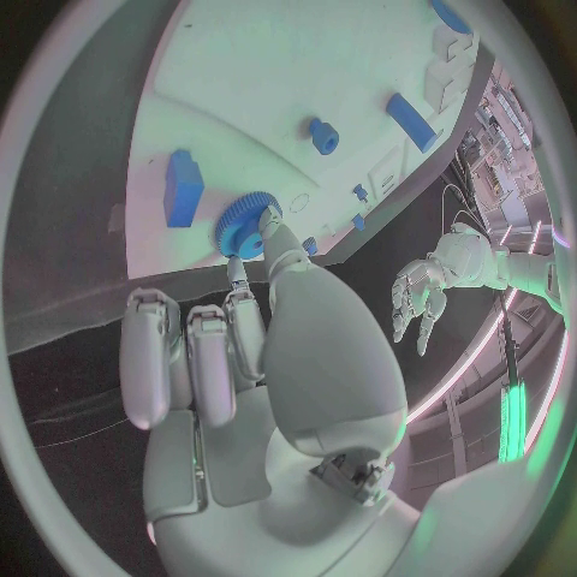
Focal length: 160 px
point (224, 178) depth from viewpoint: 8.7 centimeters
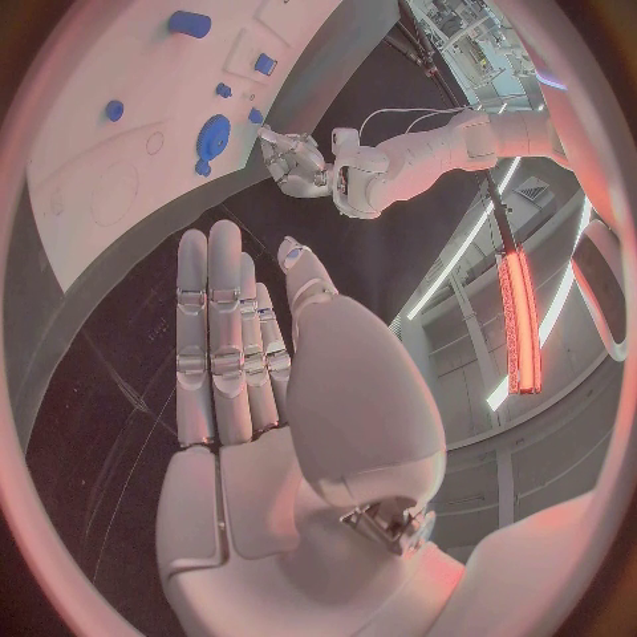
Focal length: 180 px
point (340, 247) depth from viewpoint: 113.9 centimeters
